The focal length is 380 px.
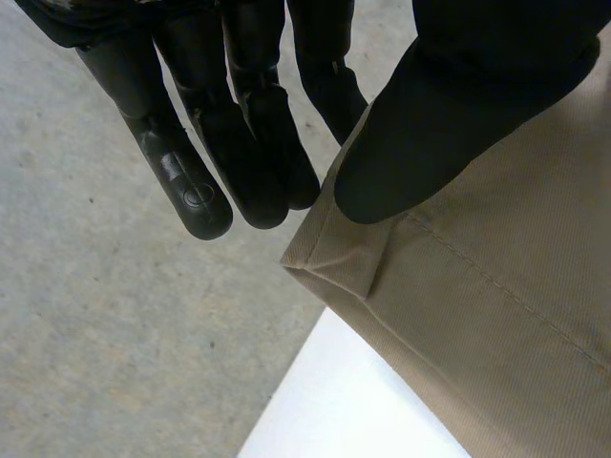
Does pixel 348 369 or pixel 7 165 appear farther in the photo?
pixel 7 165

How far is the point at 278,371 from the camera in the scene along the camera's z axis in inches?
19.02

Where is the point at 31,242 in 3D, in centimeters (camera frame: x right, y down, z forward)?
(-32.2, 1.3, 43.4)

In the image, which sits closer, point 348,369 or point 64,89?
point 348,369

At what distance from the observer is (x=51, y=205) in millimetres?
440

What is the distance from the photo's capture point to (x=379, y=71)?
21.16 inches

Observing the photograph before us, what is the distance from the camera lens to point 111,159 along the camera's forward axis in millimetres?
457

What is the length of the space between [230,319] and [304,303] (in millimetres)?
97

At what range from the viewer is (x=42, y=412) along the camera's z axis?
42.7 centimetres

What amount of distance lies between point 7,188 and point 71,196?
68mm

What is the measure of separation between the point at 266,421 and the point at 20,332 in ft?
0.993

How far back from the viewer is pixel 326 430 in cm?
30.4

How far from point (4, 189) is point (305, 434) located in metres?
0.430

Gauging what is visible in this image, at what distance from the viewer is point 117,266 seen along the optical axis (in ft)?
1.482

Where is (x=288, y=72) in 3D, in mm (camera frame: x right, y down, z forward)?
(-24, -217, 510)

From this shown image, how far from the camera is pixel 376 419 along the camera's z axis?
0.253 m

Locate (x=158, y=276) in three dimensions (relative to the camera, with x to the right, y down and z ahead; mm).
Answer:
(-183, 54, 461)

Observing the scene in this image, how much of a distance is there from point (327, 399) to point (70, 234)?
0.352m

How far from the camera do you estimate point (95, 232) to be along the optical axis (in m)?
0.449

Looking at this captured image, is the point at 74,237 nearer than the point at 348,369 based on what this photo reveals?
No

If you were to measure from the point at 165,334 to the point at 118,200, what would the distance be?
17.4 centimetres
